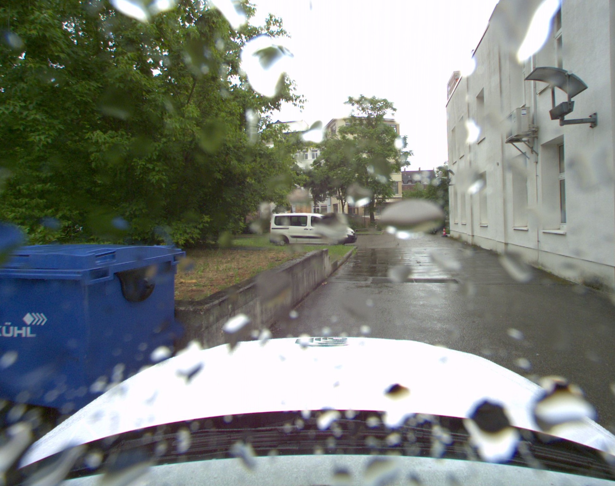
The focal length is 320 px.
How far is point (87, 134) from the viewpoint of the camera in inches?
225

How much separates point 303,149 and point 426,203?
226 ft

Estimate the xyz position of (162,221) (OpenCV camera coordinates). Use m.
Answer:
(-3.16, -0.48, 7.05)

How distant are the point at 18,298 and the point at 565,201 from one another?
944 cm

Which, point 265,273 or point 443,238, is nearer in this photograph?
point 265,273

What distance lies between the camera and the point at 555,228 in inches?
317

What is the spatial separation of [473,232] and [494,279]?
8.57m

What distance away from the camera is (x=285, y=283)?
5231 millimetres

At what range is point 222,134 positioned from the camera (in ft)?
18.3

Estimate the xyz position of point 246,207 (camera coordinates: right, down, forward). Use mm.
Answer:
(-1765, -1034, 9260)

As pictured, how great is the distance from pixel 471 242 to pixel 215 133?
13945 millimetres

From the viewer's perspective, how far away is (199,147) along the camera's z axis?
6.82 meters

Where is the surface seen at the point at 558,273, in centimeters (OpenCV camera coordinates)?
(613, 74, 762)

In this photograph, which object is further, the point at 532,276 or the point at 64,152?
the point at 532,276

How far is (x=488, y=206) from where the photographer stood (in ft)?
42.0

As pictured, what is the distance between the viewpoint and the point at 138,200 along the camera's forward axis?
6.84m

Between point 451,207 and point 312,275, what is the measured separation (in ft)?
54.2

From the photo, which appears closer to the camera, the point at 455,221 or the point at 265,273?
the point at 265,273

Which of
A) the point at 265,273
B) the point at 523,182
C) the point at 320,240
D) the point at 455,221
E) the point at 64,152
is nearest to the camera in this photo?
the point at 265,273

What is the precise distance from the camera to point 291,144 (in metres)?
7.53

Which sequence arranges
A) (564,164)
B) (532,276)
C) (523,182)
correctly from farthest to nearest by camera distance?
(523,182) → (532,276) → (564,164)

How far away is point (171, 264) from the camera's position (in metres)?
2.90

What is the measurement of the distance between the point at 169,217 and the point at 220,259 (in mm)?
1820
